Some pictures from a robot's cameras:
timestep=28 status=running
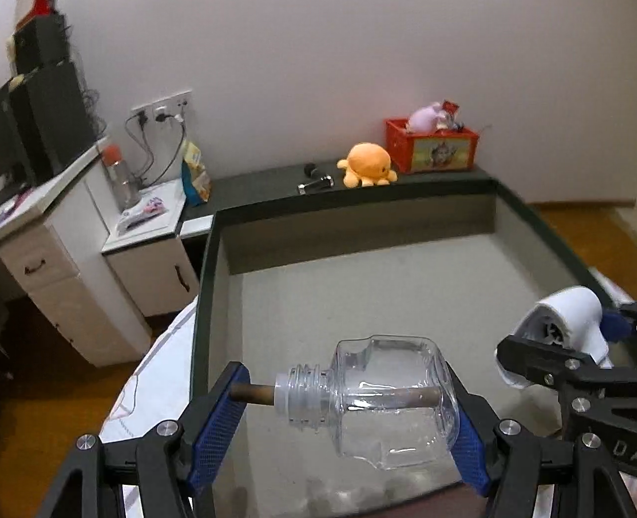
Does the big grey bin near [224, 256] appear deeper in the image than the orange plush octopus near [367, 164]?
no

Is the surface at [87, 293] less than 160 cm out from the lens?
yes

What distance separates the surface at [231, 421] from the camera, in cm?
~9 cm

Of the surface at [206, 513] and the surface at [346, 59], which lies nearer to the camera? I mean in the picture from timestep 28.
the surface at [206, 513]

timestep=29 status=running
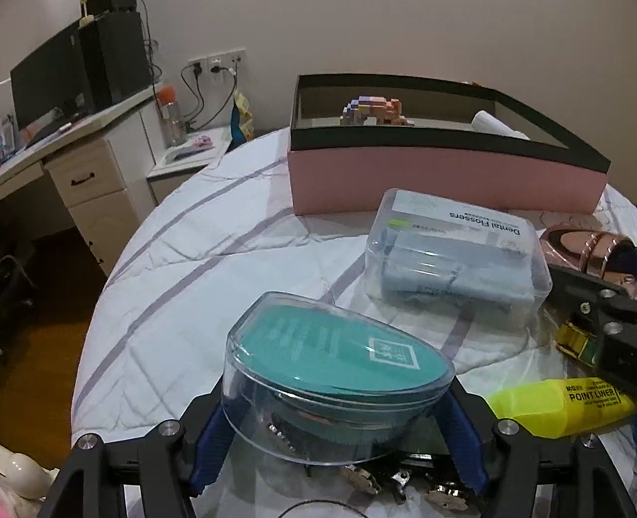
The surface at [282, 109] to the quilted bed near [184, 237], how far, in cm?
~121 cm

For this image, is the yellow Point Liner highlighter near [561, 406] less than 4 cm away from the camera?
no

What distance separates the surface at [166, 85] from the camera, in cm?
~105 cm

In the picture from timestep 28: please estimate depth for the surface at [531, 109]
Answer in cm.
~115 cm

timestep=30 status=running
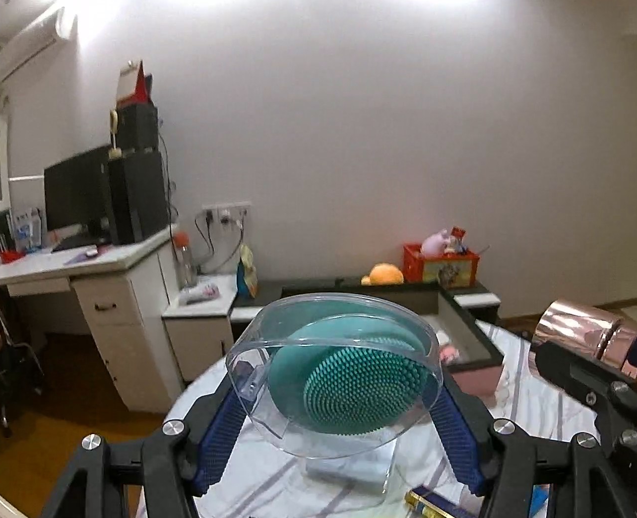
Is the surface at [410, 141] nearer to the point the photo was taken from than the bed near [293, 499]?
no

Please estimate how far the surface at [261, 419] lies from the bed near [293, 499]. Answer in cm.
~20 cm

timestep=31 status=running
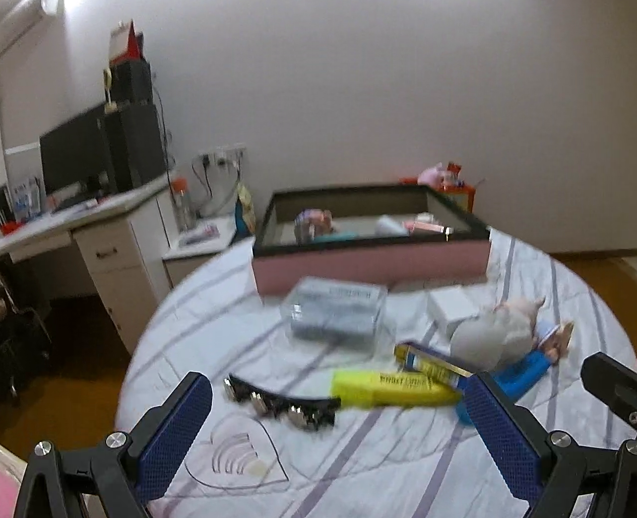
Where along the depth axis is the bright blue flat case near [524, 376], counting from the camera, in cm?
~18 cm

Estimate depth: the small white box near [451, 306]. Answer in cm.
~26 cm

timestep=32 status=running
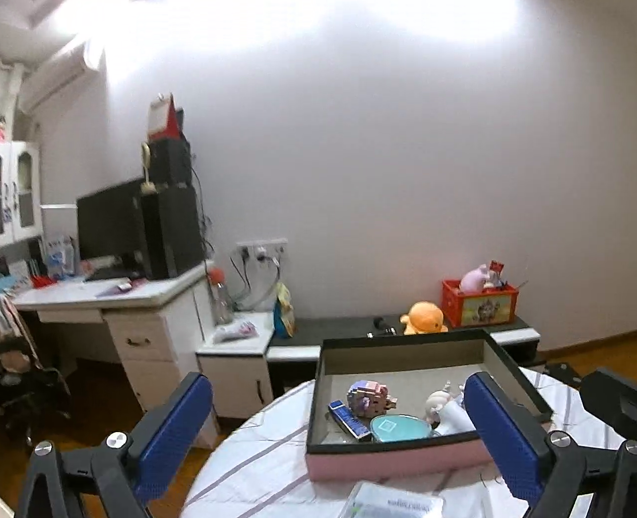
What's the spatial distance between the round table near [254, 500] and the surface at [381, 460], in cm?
~14 cm

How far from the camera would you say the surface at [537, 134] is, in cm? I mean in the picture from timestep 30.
~131 cm

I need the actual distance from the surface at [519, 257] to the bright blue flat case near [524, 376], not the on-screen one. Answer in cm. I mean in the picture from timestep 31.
~24 cm

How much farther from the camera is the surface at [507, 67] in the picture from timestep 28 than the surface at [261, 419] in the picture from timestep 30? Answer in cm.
92 cm

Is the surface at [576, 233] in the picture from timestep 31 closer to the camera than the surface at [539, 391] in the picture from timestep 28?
no

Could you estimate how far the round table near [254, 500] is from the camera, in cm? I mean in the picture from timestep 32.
~23 cm

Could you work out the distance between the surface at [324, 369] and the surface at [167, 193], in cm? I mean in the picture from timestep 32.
~99 cm

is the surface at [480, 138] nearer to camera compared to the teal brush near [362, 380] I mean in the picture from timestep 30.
no

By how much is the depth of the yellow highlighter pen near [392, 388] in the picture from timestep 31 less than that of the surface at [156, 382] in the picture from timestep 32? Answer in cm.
82 cm

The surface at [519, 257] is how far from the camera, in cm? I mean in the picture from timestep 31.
~37 cm

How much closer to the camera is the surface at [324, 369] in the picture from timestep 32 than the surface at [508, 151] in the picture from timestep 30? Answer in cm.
89 cm

